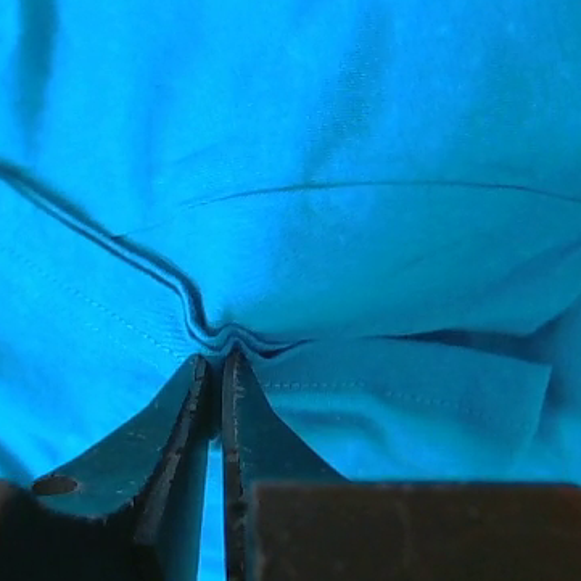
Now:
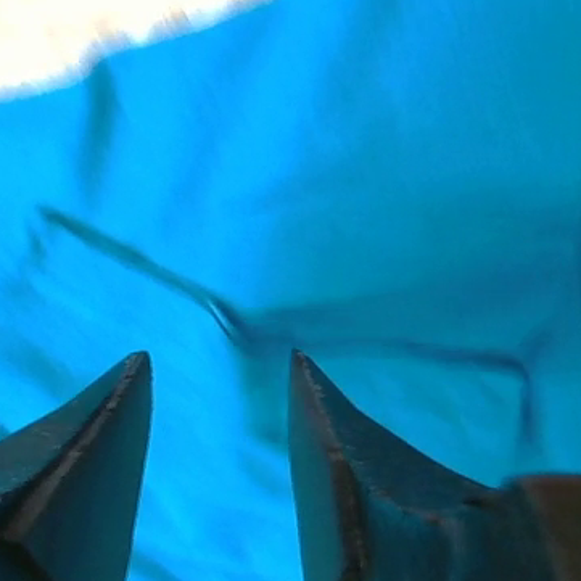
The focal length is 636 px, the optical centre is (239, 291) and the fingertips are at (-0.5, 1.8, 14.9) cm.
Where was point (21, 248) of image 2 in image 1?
out of view
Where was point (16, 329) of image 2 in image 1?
out of view
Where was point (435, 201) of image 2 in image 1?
[437, 150]
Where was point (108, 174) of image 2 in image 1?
[49, 112]
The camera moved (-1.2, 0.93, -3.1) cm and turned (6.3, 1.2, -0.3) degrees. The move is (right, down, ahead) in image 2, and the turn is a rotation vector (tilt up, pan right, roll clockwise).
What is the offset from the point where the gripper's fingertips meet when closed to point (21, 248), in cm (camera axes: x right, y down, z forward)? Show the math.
Same point in image 1: out of view, so can't triangulate
Depth by eye ≈ 21.1 cm
Right of the camera = (x - centre x) × depth / focal length = (21 - 239) × 21.1 / 636 = -7.2 cm
Down from the camera = (y - centre y) × depth / focal length = (248 - 291) × 21.1 / 636 = -1.4 cm
Offset = (right, down, depth) - fingertips = (-7.2, -1.4, 21.1) - (-0.5, 1.8, 14.9) = (-6.7, -3.2, 6.2) cm
Between the fingers? no
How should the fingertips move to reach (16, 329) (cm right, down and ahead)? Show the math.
Same point in image 1: out of view, so can't triangulate
Depth by eye ≈ 22.0 cm
Right of the camera = (x - centre x) × depth / focal length = (16 - 239) × 22.0 / 636 = -7.7 cm
Down from the camera = (y - centre y) × depth / focal length = (329 - 291) × 22.0 / 636 = 1.3 cm
Offset = (right, down, depth) - fingertips = (-7.7, 1.3, 22.0) - (-0.5, 1.8, 14.9) = (-7.2, -0.5, 7.1) cm
Between the fingers? no
